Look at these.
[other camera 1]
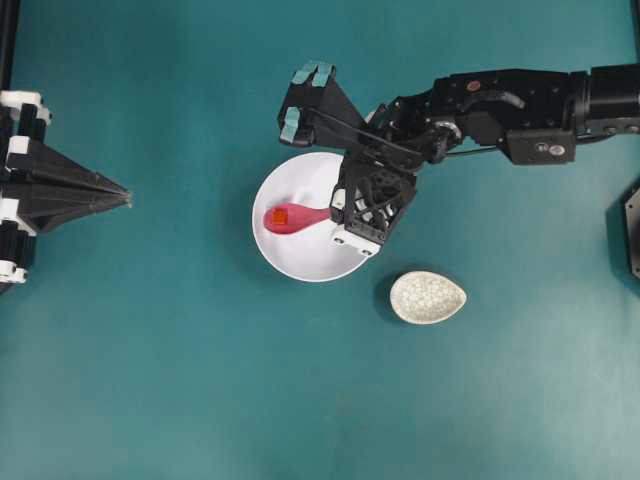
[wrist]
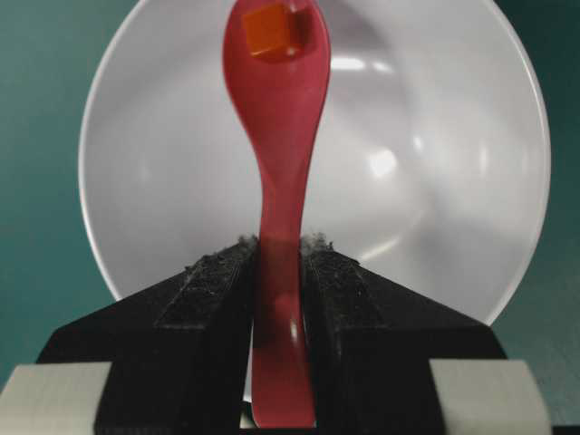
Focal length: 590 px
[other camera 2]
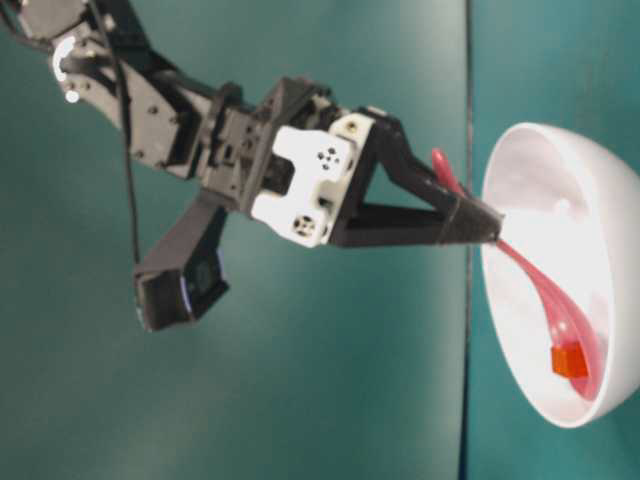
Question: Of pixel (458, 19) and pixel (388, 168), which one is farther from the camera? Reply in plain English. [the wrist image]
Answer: Pixel (388, 168), it's more distant.

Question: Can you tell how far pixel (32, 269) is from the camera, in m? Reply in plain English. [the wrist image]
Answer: 0.306 m, roughly.

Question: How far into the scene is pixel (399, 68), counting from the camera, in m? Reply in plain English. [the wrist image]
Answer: It's 0.218 m away.

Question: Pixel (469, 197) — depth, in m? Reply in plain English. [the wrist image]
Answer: 0.208 m.

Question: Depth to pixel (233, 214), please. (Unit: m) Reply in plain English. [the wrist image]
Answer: Somewhere near 0.245 m.

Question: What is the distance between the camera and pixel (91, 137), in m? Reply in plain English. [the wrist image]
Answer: Estimated at 0.201 m.

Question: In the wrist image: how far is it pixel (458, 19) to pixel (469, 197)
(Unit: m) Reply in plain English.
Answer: They're about 0.062 m apart.

